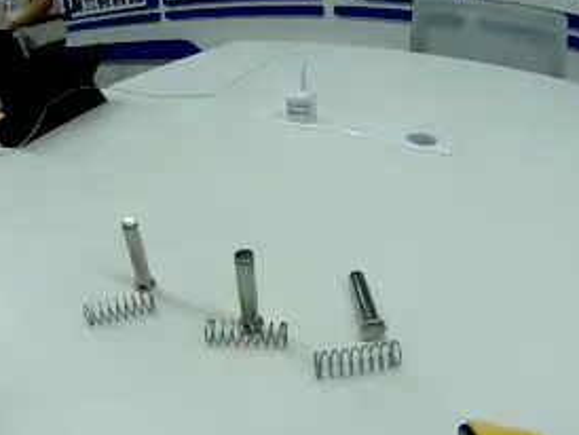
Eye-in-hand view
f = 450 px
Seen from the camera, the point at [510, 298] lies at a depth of 0.295 meters.
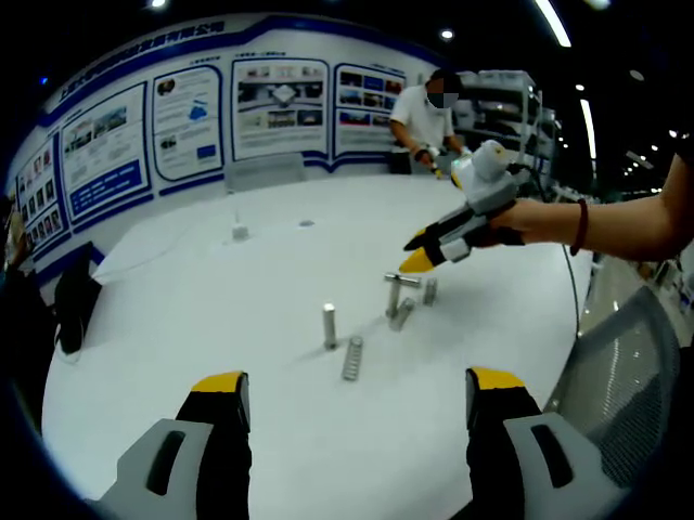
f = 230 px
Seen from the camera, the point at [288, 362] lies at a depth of 0.232 meters.
